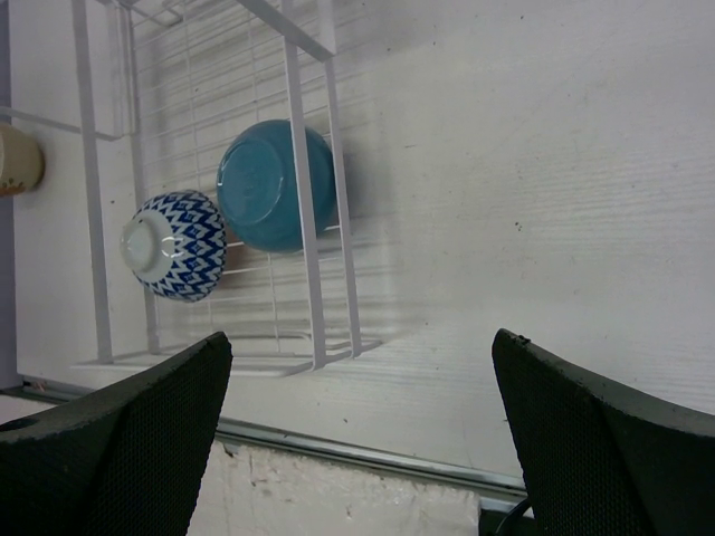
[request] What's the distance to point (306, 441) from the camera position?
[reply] 437 mm
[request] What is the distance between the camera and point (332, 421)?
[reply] 422 mm
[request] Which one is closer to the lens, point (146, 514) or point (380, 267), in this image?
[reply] Point (146, 514)
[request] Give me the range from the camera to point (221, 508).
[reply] 484 mm
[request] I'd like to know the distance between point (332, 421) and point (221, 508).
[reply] 186 mm
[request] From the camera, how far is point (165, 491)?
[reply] 98 mm
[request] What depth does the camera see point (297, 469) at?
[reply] 434 mm
